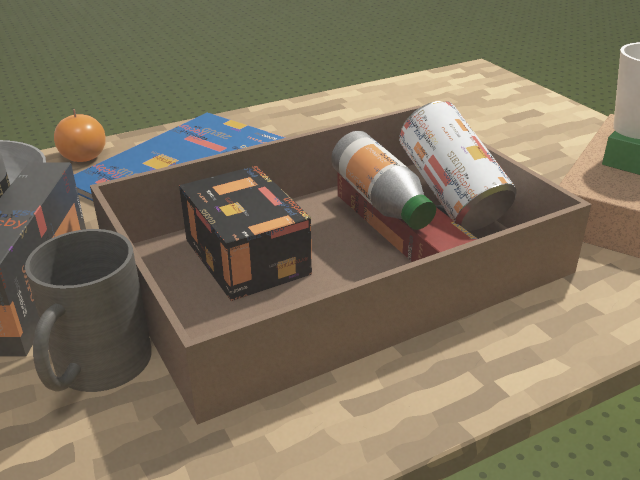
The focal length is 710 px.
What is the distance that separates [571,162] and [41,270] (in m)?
0.620

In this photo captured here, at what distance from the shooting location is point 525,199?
693 mm

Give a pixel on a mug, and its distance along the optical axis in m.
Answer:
(87, 314), 0.504 m

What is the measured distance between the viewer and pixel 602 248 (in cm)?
70.1

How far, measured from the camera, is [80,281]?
57.2 centimetres

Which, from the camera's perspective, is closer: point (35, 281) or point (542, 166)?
point (35, 281)

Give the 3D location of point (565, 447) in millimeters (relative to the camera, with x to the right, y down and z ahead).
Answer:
(511, 432, 1468)

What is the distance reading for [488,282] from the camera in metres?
0.608

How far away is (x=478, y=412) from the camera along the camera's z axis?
0.523 metres

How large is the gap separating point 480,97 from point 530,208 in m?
0.386

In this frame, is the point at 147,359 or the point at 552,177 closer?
the point at 147,359

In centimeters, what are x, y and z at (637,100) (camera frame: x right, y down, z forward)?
(31.3, -13.8, 69.6)

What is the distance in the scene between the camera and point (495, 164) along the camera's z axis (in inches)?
26.19

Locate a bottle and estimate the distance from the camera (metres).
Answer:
[382, 179], 0.654 metres

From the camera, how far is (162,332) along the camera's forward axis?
1.760 feet

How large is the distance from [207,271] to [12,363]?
0.613 ft

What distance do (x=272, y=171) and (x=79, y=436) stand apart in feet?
1.142

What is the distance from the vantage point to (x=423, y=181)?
814mm

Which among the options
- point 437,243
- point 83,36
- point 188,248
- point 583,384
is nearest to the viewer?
point 583,384
